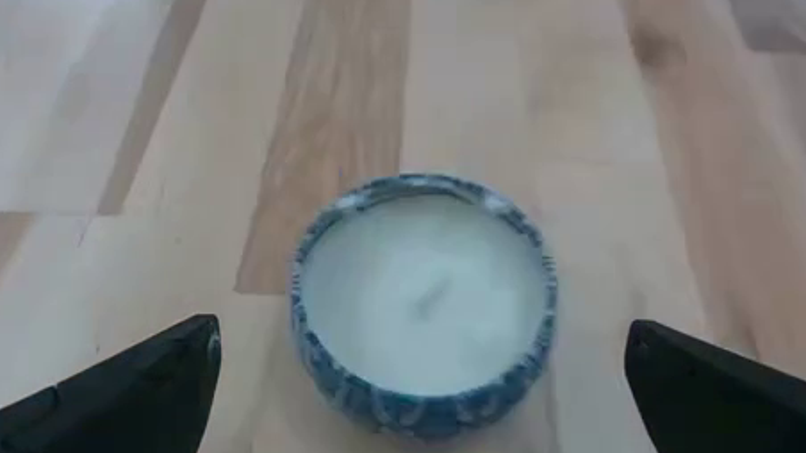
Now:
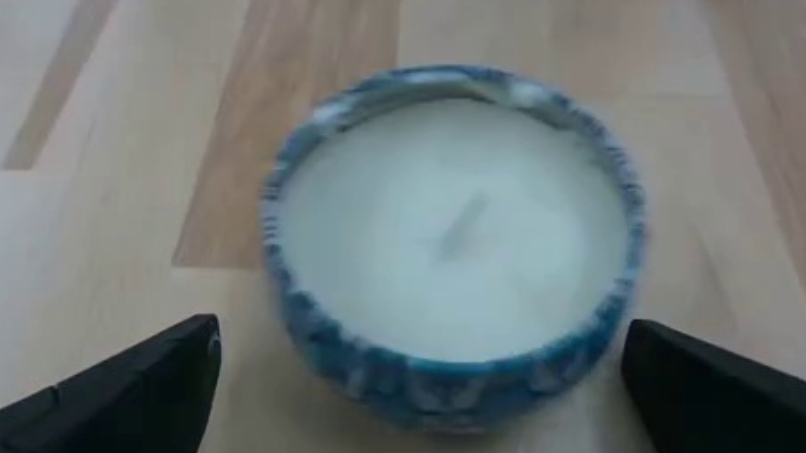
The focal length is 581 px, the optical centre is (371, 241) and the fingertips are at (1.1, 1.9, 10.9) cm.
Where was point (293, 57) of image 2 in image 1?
[321, 128]
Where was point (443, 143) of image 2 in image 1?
[429, 228]
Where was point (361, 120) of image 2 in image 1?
[372, 204]
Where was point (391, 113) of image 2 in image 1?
[395, 200]
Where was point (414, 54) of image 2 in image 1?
[417, 131]
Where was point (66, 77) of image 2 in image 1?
[141, 138]
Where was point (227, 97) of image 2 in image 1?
[271, 158]
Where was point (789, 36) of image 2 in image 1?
[711, 114]
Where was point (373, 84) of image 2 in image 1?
[384, 182]
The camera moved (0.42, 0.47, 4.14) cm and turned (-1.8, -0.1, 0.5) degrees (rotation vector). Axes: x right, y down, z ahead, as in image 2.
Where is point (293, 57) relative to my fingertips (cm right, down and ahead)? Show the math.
Match in image 1: (321, 128)
Lens distortion: small
Corrected for the turn = (321, 128) rotated by (1.8, 0.1, -0.5) degrees = (321, 109)
Parallax in y = 109 - 57 = 52 px
Pixels from centre = 109 - 241 = -132 px
Depth = (focal length * move down - pixels from centre * move ahead) / parallax = (581 * 0.47 - (-132) * 4.14) / 52 = (273.07 - (-546.48)) / 52 = 819.55 / 52 = 15.8 cm
Right of the camera = (x - centre x) * depth / focal length = (293 - 371) * 15.8 / 581 = -2.1 cm
Down from the camera = (y - centre y) * depth / focal length = (57 - 241) * 15.8 / 581 = -5.0 cm
From the fingertips = (right, down, depth) - fingertips = (-2.1, -5.0, 15.8) - (1.1, 1.9, 10.9) = (-3.2, -6.9, 4.9) cm
Between the fingers? no
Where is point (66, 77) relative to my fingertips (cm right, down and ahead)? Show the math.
Match in image 1: (141, 138)
Lens distortion: small
Corrected for the turn = (141, 138) rotated by (1.8, 0.1, -0.5) degrees = (140, 121)
Parallax in x = 140 - 66 = 74 px
Pixels from centre = 140 - 371 = -231 px
Depth = (focal length * move right - pixels from centre * move ahead) / parallax = (581 * 0.42 - (-231) * 4.14) / 74 = (244.02 - (-956.34)) / 74 = 1200.36 / 74 = 16.2 cm
Right of the camera = (x - centre x) * depth / focal length = (66 - 371) * 16.2 / 581 = -8.5 cm
Down from the camera = (y - centre y) * depth / focal length = (77 - 241) * 16.2 / 581 = -4.6 cm
From the fingertips = (right, down, depth) - fingertips = (-8.5, -4.6, 16.2) - (1.1, 1.9, 10.9) = (-9.6, -6.5, 5.3) cm
Between the fingers? no
